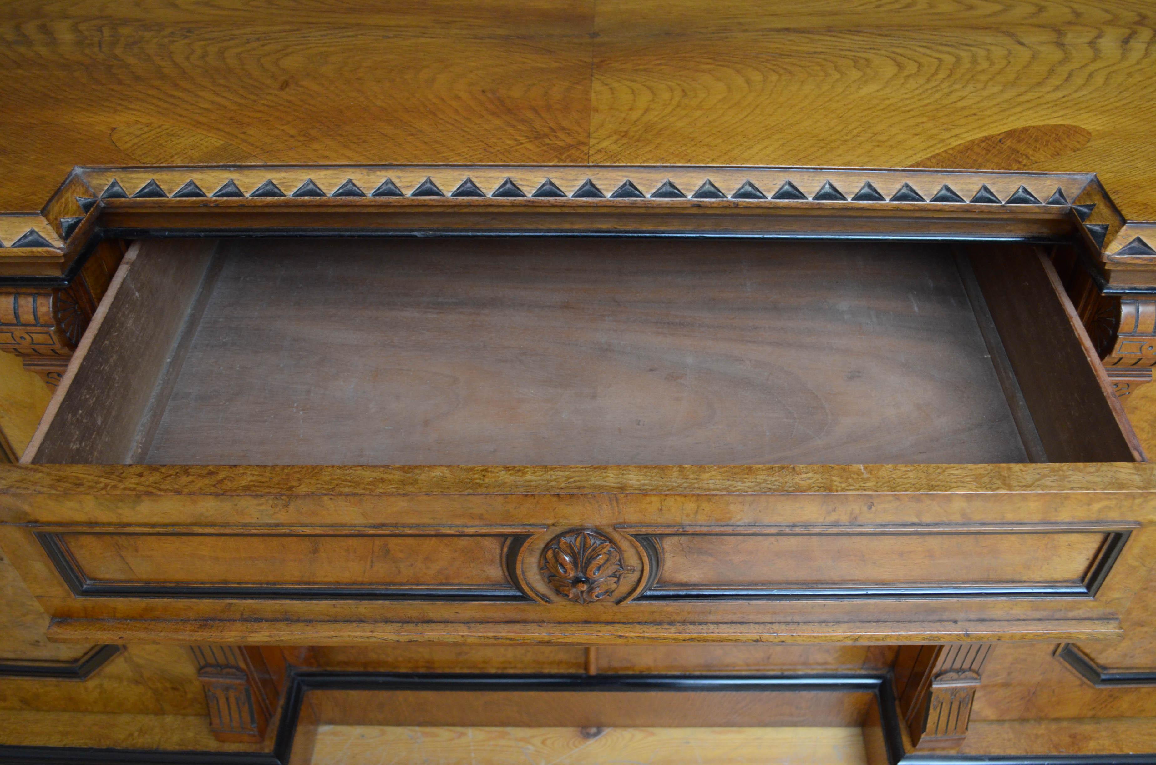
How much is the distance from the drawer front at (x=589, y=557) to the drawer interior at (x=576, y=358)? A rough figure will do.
28 centimeters
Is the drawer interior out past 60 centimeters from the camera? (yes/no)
yes
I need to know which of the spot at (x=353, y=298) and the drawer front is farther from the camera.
the spot at (x=353, y=298)
